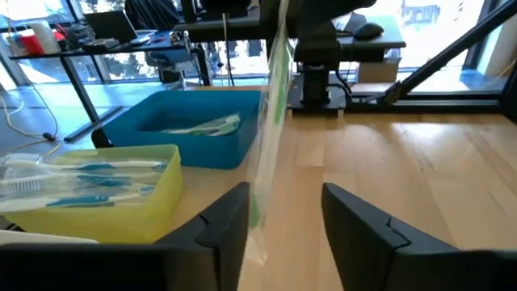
fingertip advance needed to reach the toothbrush at (x=14, y=160) = 7.1 in
side shift to align with the toothbrush at (x=14, y=160) = 11.7 in to the left
